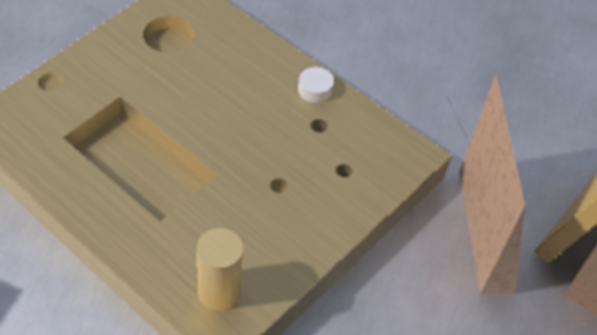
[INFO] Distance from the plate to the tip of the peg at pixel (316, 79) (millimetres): 8
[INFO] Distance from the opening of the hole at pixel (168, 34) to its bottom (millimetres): 10
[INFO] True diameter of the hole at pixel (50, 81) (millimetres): 13
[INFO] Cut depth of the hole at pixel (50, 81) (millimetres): 4
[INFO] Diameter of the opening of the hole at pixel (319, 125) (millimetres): 9
